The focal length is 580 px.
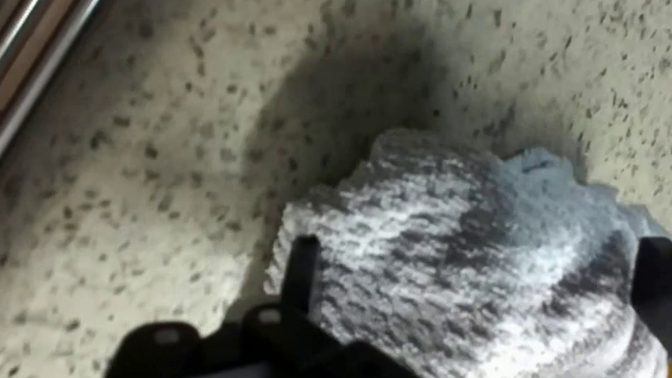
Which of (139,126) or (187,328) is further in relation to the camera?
(139,126)

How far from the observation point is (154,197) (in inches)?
5.76

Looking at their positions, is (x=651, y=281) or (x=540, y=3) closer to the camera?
(x=651, y=281)

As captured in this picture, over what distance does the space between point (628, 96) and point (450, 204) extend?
11.5cm

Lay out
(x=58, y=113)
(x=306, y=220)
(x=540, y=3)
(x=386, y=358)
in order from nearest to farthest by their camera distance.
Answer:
(x=386, y=358) < (x=58, y=113) < (x=306, y=220) < (x=540, y=3)

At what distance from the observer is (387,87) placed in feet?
0.550

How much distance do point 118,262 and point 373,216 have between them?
0.066m

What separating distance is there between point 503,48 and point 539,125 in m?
0.036

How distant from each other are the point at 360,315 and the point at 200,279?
4.5 centimetres

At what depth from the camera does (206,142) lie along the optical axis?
0.485ft

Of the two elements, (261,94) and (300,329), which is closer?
(300,329)

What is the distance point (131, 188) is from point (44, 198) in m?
0.019

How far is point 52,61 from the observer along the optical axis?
13.2 cm

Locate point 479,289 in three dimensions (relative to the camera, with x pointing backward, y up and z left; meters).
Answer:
(-0.155, -0.027, -0.039)

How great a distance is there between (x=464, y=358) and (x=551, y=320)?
1.11 inches

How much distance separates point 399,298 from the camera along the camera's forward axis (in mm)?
155

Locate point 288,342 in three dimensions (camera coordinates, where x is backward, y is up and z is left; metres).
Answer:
(-0.107, -0.028, 0.009)

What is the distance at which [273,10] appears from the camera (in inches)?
5.69

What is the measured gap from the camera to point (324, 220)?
0.156 m

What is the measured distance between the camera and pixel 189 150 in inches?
5.76

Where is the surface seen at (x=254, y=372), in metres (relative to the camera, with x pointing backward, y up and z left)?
(-0.111, -0.035, 0.015)

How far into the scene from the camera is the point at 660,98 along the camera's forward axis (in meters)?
0.236

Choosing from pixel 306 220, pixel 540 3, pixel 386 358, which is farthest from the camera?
pixel 540 3
